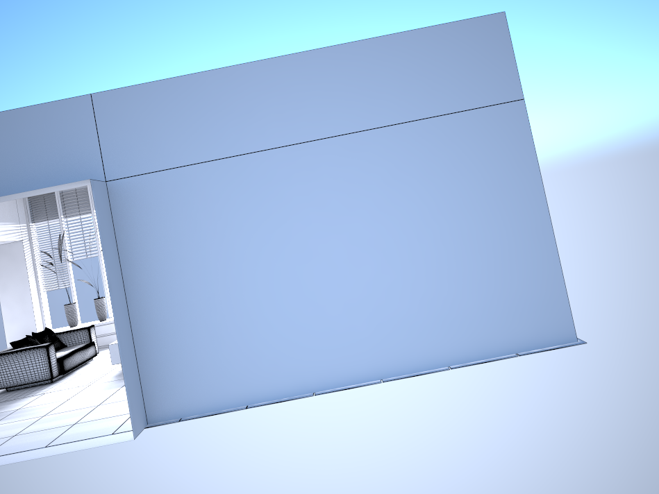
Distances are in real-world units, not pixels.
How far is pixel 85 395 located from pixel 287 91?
14.7ft

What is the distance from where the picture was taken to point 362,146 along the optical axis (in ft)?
18.1

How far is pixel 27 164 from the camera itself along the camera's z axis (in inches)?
219

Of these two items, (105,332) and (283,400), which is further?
(105,332)

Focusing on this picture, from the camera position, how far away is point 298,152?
5.53m

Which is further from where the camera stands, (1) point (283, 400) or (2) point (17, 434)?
(2) point (17, 434)

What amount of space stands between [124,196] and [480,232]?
3254 millimetres

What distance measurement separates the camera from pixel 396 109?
5.50 metres

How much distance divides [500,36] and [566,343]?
2.82 meters

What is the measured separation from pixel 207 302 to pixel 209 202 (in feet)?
2.96

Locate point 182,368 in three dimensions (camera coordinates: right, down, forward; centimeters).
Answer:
(-132, 108, 563)

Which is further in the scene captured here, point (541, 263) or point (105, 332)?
point (105, 332)

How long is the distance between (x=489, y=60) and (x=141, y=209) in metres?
3.47

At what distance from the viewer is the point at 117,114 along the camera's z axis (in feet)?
18.2

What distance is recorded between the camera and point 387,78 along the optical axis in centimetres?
549

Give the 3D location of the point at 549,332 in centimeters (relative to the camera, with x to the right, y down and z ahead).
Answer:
(196, 75, 558)

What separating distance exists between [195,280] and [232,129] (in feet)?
4.65

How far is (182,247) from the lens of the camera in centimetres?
558

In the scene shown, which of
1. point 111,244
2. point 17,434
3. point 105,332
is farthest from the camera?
point 105,332

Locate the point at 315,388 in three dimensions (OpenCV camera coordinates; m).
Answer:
(-0.12, 1.26, 5.63)

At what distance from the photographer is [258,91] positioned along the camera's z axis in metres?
5.51

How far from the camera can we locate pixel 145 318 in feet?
18.4

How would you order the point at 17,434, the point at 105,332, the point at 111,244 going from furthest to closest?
the point at 105,332 > the point at 17,434 > the point at 111,244
